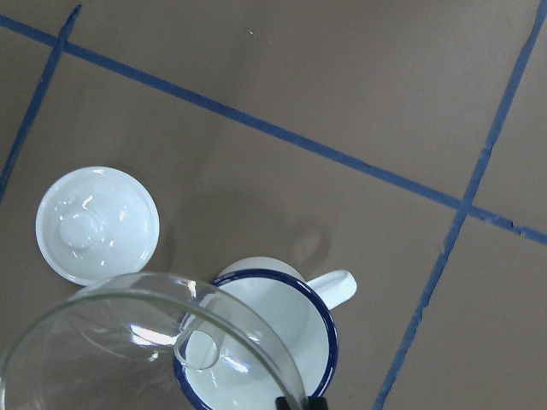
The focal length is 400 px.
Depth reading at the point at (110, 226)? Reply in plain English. Roughly 0.353 meters from the viewpoint.
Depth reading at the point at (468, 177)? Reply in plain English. 0.363 meters from the camera.
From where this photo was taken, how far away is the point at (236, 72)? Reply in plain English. Maybe 0.358 meters.
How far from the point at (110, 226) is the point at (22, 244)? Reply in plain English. roughly 0.087 meters
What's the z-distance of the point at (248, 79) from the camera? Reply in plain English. Maybe 0.358 meters.
